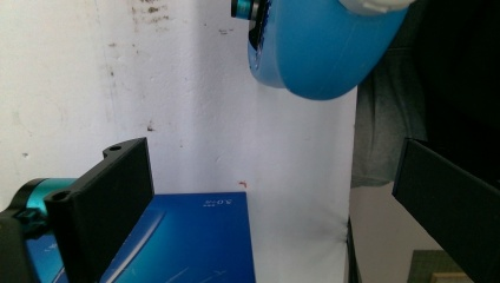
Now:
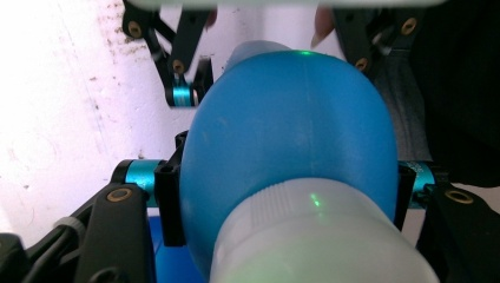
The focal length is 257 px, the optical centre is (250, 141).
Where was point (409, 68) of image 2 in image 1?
[410, 66]
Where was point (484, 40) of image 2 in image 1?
[480, 32]
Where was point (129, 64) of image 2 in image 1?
[149, 33]
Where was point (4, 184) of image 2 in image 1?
[1, 150]
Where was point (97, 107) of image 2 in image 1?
[112, 74]
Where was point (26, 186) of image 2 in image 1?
[25, 154]
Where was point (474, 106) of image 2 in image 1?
[474, 91]
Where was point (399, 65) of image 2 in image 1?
[399, 63]
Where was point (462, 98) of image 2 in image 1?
[463, 85]
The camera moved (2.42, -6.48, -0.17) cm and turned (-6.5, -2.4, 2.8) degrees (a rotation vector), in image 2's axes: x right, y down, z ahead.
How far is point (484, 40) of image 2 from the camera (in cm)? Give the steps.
Same point in image 1: (480, 32)
Lens distortion: small
Corrected for the turn = (480, 32) rotated by (6.5, 2.4, -2.8) degrees = (508, -23)
Disparity in y = -23 − 40 = -63 px
Pixels from centre = -23 − 141 = -164 px
Depth = (focal length × move down − pixels from centre × move ahead) / disparity = (257 × (-6.48) − (-164) × (-0.17)) / (-63) = (-1665.36 − 27.88) / (-63) = -1693.24 / (-63) = 26.9 cm
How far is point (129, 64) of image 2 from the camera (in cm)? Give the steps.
Same point in image 1: (149, 33)
Lens distortion: small
Corrected for the turn = (149, 33) rotated by (6.5, 2.4, -2.8) degrees = (150, 4)
Disparity in y = 4 − 64 = -60 px
Pixels from centre = 4 − 141 = -137 px
Depth = (focal length × move down − pixels from centre × move ahead) / disparity = (257 × (-6.48) − (-137) × (-0.17)) / (-60) = (-1665.36 − 23.29) / (-60) = -1688.65 / (-60) = 28.1 cm
